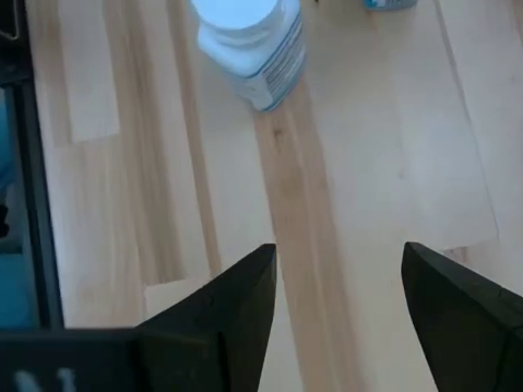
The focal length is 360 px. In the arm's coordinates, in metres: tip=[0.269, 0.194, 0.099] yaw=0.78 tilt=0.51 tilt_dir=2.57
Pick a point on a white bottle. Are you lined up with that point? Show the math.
White bottle: at (251, 34)
Spot straight below the gripper: (347, 254)
Offset right in the picture ≈ -0.037 m
Offset up in the picture ≈ 0.092 m
Picture right, in the arm's axes = (cos(yaw), sin(yaw)) = (cos(0.78), sin(0.78)) = (0.711, 0.703)
Picture up, in the arm's axes = (-sin(yaw), cos(yaw)) = (-0.703, 0.711)
Move = offset right × picture right + offset up × picture up = -0.037 × (0.711, 0.703) + 0.092 × (-0.703, 0.711) = (-0.091, 0.039) m
Target = tip + move = (0.269, 0.194) + (-0.091, 0.039) = (0.178, 0.233) m
Length of the move = √((-0.091)² + 0.039²) = 0.099 m
Lined up (within 0.02 m)? 0.099 ≥ 0.02, so no
